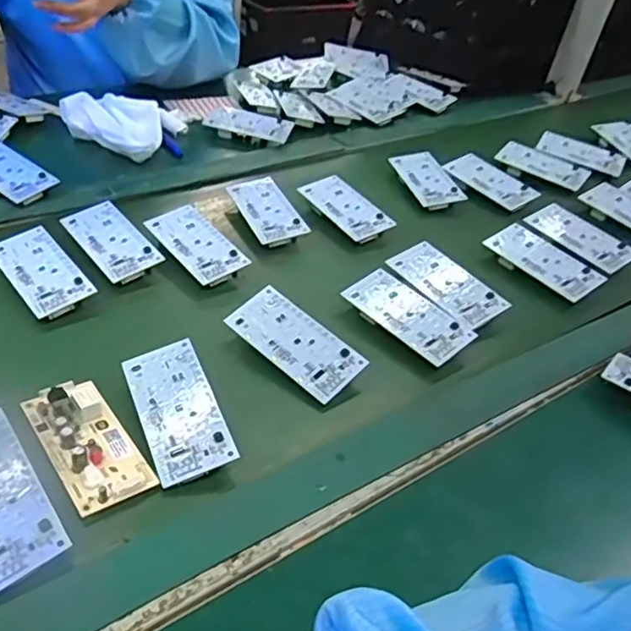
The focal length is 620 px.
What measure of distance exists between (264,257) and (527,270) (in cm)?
26.9

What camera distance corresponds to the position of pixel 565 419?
513 mm

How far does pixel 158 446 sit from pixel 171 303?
170mm

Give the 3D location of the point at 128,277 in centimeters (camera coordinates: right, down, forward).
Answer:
(-17.3, -3.3, 55.9)

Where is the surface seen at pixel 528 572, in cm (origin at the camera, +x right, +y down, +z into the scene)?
(11.3, 13.9, 33.2)

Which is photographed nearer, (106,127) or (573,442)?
(573,442)

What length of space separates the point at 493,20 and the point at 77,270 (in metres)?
0.790

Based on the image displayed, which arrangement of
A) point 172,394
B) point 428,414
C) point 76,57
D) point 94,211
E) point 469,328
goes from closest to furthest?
1. point 172,394
2. point 428,414
3. point 469,328
4. point 94,211
5. point 76,57

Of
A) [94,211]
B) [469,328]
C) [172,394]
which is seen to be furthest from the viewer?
[94,211]

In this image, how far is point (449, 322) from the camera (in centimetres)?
56.1

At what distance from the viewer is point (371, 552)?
0.385m

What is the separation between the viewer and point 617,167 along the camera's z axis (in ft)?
2.918

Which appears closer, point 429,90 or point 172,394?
point 172,394

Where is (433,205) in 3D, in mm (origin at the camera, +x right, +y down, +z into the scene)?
(133, -123, 749)

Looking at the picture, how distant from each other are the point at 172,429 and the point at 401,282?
10.63 inches

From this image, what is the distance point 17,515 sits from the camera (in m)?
0.349

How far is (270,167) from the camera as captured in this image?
30.37 inches

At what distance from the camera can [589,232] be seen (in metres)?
0.715

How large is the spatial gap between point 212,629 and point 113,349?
0.835ft

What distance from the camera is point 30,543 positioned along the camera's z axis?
339 millimetres

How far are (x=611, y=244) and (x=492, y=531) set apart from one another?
40.9 cm

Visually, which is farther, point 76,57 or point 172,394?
point 76,57

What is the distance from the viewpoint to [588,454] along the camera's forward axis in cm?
49.1
